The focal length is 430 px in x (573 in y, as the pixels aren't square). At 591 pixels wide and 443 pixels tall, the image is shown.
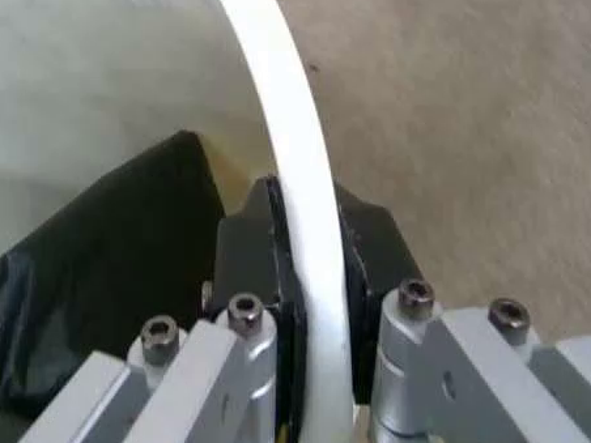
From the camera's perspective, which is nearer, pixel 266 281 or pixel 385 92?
pixel 266 281

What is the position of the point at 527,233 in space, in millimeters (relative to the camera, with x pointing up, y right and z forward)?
(-7, 190, 374)

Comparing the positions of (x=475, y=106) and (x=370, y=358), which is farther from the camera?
(x=475, y=106)

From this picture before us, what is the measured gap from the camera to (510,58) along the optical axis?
396 millimetres

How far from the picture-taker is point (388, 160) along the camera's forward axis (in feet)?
1.376

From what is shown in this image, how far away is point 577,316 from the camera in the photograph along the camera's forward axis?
1.171ft

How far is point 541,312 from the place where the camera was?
14.35 inches

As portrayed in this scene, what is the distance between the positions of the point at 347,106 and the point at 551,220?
7.55 inches

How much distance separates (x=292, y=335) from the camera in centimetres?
9.6

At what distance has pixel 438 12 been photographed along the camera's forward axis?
1.389ft

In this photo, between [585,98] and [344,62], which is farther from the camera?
[344,62]

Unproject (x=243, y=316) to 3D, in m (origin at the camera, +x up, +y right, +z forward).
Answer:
(-0.014, -0.011, 0.085)

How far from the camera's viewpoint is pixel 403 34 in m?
0.433

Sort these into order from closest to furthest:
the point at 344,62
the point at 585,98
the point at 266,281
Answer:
the point at 266,281
the point at 585,98
the point at 344,62

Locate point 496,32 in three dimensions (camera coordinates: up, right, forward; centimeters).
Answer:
(12.9, 18.1, 40.2)

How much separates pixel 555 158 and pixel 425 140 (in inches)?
3.99

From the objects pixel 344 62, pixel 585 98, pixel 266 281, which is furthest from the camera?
pixel 344 62

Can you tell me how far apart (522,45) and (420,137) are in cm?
10.3

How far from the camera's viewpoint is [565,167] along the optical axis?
37.2 centimetres

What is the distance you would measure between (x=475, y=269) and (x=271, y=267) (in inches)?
12.86

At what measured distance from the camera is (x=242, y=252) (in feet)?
0.333

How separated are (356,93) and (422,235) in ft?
0.417

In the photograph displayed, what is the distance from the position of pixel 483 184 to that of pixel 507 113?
52mm
